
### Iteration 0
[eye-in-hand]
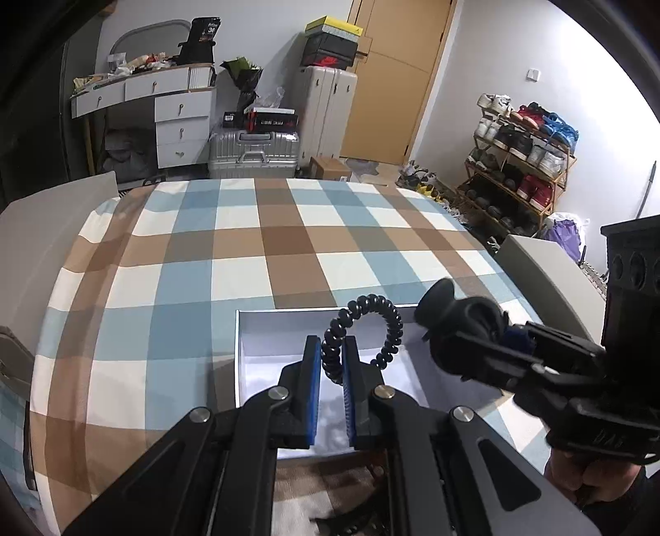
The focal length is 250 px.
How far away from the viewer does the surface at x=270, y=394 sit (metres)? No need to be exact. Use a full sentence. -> Relative to the camera, the surface at x=270, y=394 sits at a depth of 0.08 m.
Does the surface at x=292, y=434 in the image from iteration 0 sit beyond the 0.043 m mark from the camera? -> Yes
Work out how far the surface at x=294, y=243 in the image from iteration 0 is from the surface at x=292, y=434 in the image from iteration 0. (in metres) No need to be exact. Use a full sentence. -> The direct distance between the surface at x=294, y=243 in the image from iteration 0 and the surface at x=292, y=434 in the image from iteration 0 works out to 0.28 m.

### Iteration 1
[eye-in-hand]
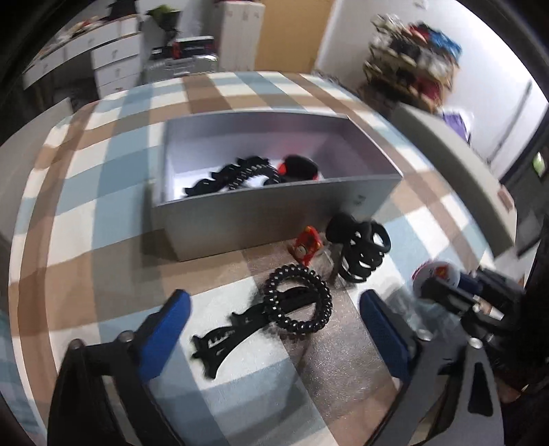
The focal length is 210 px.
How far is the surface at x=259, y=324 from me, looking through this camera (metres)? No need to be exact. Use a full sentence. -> The camera sees the surface at x=259, y=324 at a depth of 0.12 m.
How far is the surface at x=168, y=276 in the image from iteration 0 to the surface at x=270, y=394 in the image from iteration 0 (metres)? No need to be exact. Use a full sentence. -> The direct distance between the surface at x=168, y=276 in the image from iteration 0 and the surface at x=270, y=394 in the image from iteration 0 works out to 0.23 m.
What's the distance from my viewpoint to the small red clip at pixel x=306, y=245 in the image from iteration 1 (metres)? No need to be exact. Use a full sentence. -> Looking through the camera, the small red clip at pixel x=306, y=245 in the image from iteration 1 is about 0.15 m away.

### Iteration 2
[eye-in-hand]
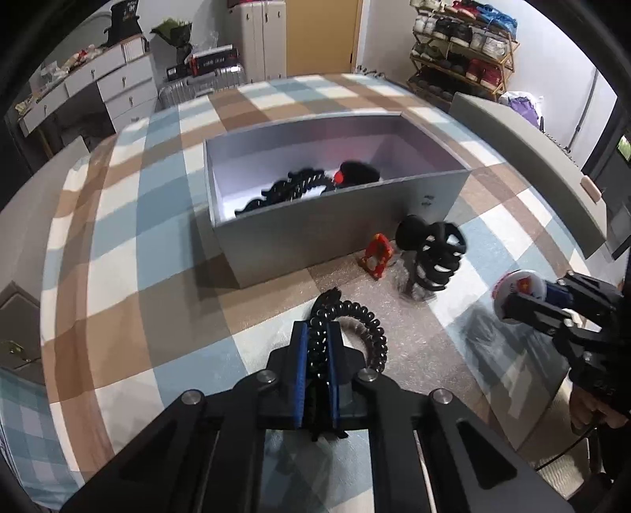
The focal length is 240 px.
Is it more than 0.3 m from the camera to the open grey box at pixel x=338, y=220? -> No

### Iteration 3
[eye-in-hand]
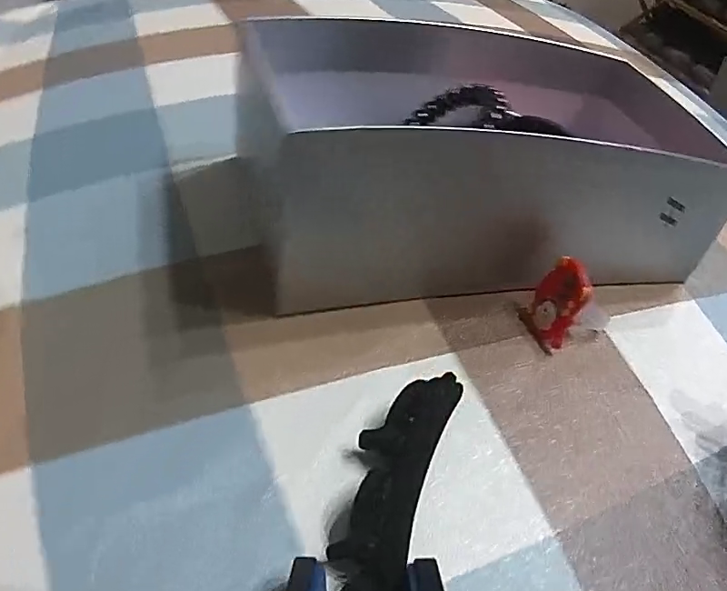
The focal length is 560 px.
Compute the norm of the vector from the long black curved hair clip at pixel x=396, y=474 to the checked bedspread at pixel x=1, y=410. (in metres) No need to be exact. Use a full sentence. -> The long black curved hair clip at pixel x=396, y=474 and the checked bedspread at pixel x=1, y=410 are 0.11 m apart.
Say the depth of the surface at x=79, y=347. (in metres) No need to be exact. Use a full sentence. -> From the viewpoint of this photo, the surface at x=79, y=347 is 0.15 m away.
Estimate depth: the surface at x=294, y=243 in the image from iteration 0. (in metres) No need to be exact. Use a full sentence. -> Looking through the camera, the surface at x=294, y=243 in the image from iteration 0 is about 0.32 m away.

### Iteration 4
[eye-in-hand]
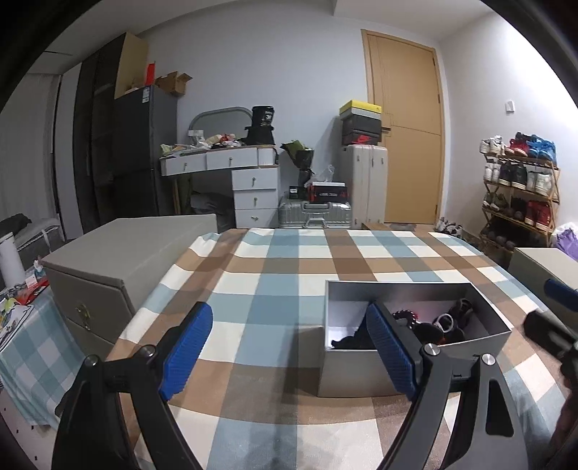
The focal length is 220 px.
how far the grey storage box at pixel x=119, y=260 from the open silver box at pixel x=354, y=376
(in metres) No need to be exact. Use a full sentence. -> The straight-line distance between the grey storage box at pixel x=119, y=260 and the open silver box at pixel x=354, y=376 is 0.39 m.
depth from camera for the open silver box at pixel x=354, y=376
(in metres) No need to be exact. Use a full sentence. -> The estimated depth of the open silver box at pixel x=354, y=376 from the camera is 0.14 m.
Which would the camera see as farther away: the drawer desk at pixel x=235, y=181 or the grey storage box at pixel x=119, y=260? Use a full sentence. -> Ranking the drawer desk at pixel x=235, y=181 and the grey storage box at pixel x=119, y=260 by depth, the farther comes out as the drawer desk.
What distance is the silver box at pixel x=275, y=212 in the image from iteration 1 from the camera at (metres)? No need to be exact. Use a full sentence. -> Seen from the camera, the silver box at pixel x=275, y=212 in the image from iteration 1 lies at a depth of 0.13 m.
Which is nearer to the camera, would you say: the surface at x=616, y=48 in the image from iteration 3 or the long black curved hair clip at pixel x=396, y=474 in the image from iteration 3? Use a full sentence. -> When the surface at x=616, y=48 in the image from iteration 3 and the long black curved hair clip at pixel x=396, y=474 in the image from iteration 3 are compared by distance to the camera, the closer is the long black curved hair clip at pixel x=396, y=474 in the image from iteration 3.
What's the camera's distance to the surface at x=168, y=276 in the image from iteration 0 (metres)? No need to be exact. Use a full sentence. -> Along the camera's viewing axis, the surface at x=168, y=276 in the image from iteration 0 is 0.24 m out.
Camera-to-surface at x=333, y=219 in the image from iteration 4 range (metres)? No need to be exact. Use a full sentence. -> From the lens, the surface at x=333, y=219 in the image from iteration 4 is about 1.41 m away.
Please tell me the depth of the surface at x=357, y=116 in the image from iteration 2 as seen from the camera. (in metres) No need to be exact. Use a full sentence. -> The surface at x=357, y=116 in the image from iteration 2 has a depth from the camera of 0.18 m.
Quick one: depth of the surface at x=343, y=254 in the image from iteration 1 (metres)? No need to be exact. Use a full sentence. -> Seen from the camera, the surface at x=343, y=254 in the image from iteration 1 lies at a depth of 0.15 m.
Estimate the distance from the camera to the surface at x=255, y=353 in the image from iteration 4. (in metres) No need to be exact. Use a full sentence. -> Looking through the camera, the surface at x=255, y=353 in the image from iteration 4 is about 0.21 m away.
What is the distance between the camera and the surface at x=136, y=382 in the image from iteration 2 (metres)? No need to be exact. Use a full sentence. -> From the lens, the surface at x=136, y=382 in the image from iteration 2 is about 0.12 m away.
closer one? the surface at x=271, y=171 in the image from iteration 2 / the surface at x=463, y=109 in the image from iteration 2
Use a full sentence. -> From the camera's viewpoint, the closer of the surface at x=271, y=171 in the image from iteration 2 and the surface at x=463, y=109 in the image from iteration 2 is the surface at x=271, y=171 in the image from iteration 2.
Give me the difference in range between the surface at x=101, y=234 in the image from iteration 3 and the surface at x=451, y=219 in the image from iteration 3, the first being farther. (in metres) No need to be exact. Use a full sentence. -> Relative to the camera, the surface at x=101, y=234 in the image from iteration 3 is deeper than the surface at x=451, y=219 in the image from iteration 3 by 0.03 m.
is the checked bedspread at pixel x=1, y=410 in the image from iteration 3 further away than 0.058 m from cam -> Yes
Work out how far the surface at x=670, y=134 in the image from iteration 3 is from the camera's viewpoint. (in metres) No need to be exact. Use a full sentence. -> The camera sees the surface at x=670, y=134 in the image from iteration 3 at a depth of 0.22 m.
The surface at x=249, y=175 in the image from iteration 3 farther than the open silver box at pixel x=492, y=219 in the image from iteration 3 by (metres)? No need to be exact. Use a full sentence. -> The extra depth of the surface at x=249, y=175 in the image from iteration 3 over the open silver box at pixel x=492, y=219 in the image from iteration 3 is 0.03 m.
